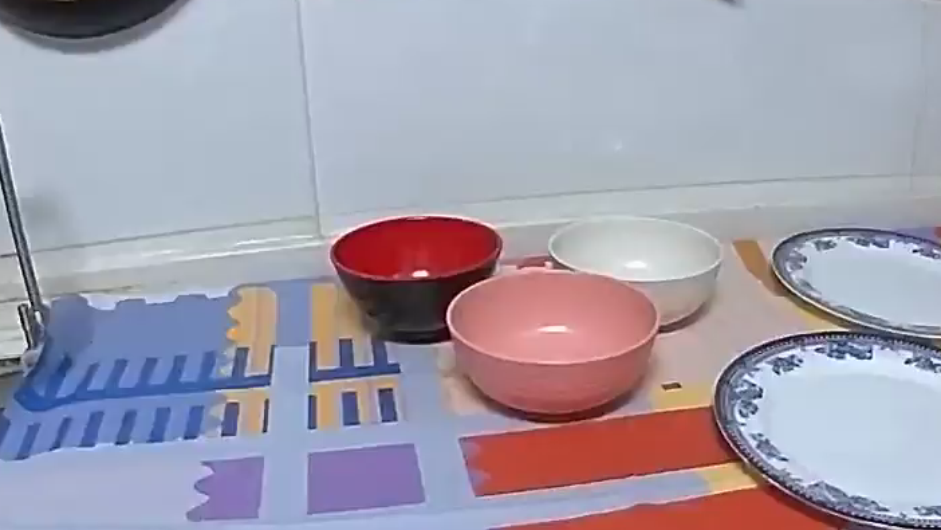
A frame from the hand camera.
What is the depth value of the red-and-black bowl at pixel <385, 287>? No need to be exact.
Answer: ~0.53 m
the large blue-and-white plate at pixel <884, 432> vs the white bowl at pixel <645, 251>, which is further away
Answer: the white bowl
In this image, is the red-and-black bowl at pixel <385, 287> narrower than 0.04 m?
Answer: no
